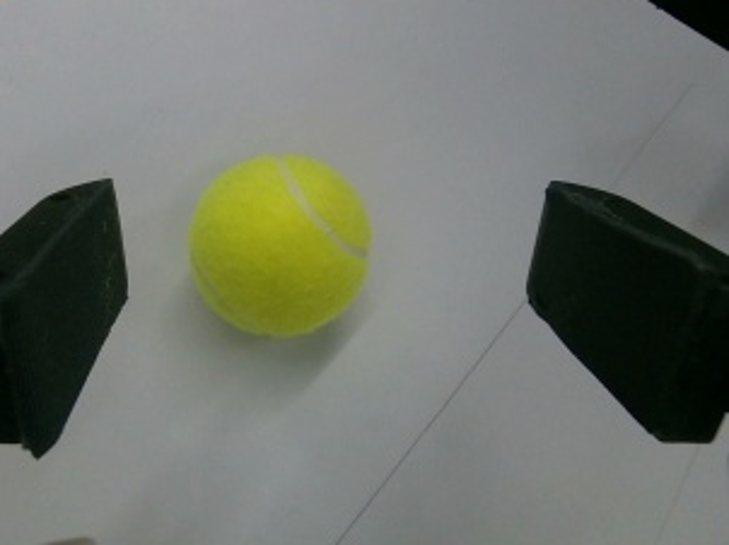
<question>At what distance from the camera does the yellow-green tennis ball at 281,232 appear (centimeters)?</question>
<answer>It's 16.7 cm away.</answer>
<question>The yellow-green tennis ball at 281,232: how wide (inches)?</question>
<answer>Just about 2.4 in.</answer>
